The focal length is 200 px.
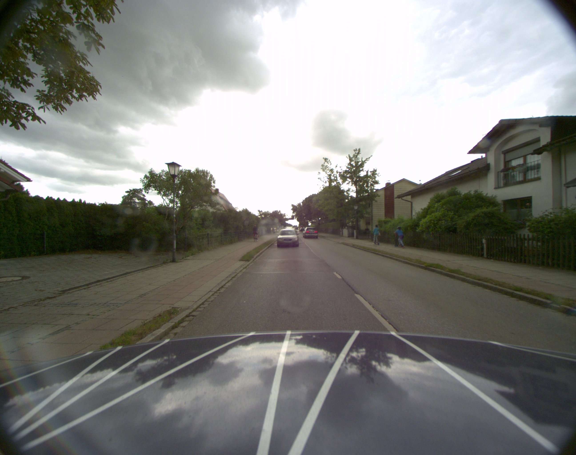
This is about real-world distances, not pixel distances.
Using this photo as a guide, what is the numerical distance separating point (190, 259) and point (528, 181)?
17.8 m

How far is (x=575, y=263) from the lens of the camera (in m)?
5.68

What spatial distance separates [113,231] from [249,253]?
309 inches

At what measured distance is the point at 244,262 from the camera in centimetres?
946

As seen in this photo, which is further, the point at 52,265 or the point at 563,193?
the point at 563,193

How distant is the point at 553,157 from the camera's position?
9.19 m

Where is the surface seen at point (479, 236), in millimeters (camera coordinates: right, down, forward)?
(8313, 274, 8823)

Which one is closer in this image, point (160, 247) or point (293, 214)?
point (160, 247)

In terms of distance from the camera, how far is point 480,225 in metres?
8.68

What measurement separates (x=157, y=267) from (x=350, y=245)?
13286 mm

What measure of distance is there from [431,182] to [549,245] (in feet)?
48.0

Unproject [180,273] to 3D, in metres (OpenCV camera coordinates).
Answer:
(-3.93, 1.57, 7.33)

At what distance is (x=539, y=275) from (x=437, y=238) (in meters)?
5.10

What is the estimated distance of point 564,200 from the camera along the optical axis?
902cm

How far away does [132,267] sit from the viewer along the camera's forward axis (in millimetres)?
7902

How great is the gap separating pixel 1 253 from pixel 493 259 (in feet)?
62.6

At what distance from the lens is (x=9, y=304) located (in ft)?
13.6

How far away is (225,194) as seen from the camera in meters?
53.2

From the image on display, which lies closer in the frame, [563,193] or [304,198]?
[563,193]

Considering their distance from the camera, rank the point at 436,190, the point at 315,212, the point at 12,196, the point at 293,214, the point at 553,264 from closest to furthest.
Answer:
the point at 553,264 → the point at 12,196 → the point at 436,190 → the point at 315,212 → the point at 293,214

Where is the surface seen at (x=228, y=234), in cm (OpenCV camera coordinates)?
(-556, 38, 1851)

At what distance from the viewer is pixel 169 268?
7.97 meters

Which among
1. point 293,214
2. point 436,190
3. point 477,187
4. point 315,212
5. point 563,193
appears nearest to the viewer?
point 563,193
